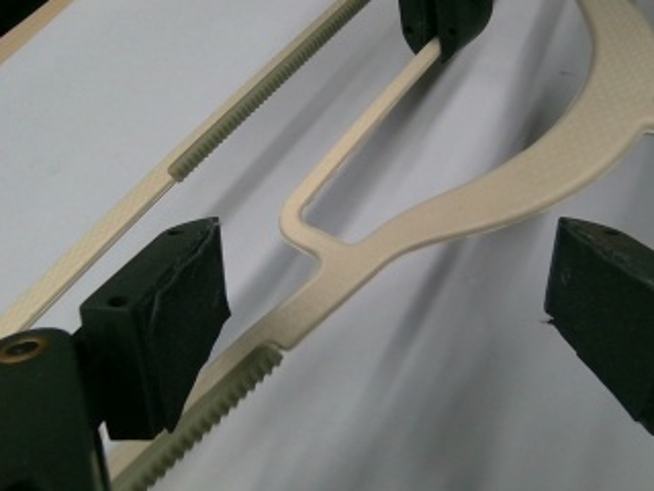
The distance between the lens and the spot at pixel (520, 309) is 5.7 inches.
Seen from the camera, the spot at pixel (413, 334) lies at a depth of 5.9 inches.
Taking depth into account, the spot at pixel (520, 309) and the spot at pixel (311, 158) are 4.5 inches apart.
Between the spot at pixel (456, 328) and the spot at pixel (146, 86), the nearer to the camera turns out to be the spot at pixel (456, 328).
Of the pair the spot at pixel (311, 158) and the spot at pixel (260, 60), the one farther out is the spot at pixel (260, 60).
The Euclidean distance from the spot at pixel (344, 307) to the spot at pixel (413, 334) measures 1.1 inches.
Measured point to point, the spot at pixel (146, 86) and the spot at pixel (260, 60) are 2.9 inches apart.
